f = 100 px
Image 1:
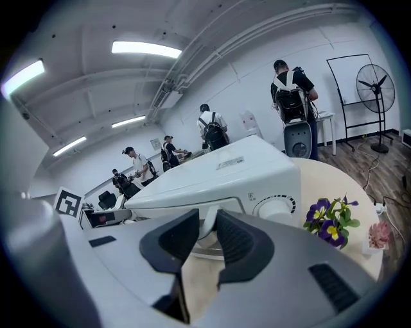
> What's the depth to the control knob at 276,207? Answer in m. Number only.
0.09
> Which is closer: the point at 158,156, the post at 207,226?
post at 207,226
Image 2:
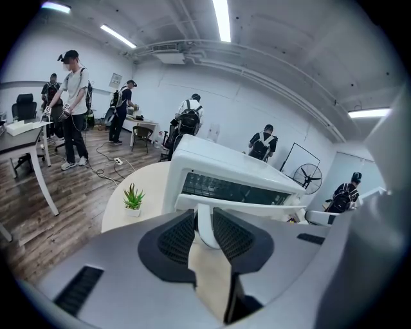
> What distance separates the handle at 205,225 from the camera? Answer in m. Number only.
0.10
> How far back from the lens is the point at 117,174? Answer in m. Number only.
1.24
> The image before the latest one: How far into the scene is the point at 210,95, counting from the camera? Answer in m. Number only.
2.54
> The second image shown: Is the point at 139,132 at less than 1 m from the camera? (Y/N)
N
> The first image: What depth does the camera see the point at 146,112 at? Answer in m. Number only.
3.29
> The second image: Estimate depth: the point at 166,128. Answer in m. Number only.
2.81
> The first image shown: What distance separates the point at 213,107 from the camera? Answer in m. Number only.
2.66
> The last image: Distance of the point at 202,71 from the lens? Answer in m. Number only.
2.23
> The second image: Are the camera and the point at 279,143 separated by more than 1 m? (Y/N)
Y
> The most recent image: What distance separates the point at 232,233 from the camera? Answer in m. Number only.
0.08
